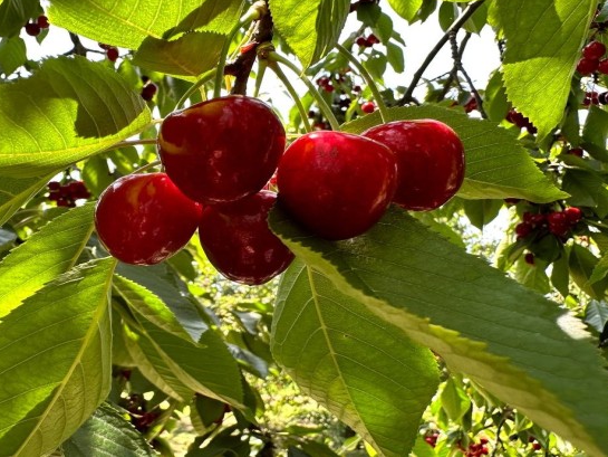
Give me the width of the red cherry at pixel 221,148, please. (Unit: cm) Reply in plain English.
In reality, the red cherry at pixel 221,148 is 2.5 cm wide.
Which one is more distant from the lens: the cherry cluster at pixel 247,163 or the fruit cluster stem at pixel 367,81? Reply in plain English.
Of the cherry cluster at pixel 247,163 and the fruit cluster stem at pixel 367,81, the one sitting further away is the fruit cluster stem.
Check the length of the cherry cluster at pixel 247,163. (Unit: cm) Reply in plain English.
Along its longest axis, the cherry cluster at pixel 247,163 measures 7.4 cm.
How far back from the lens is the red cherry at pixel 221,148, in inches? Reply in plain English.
The camera is separated from the red cherry at pixel 221,148 by 7.0 in.
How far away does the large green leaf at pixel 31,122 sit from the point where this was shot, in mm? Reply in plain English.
From the viewpoint of this photo, the large green leaf at pixel 31,122 is 178 mm away.
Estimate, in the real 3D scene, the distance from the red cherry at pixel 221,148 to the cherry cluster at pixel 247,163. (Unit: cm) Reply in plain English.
A string stretched from the red cherry at pixel 221,148 to the cherry cluster at pixel 247,163 would measure 0.6 cm.
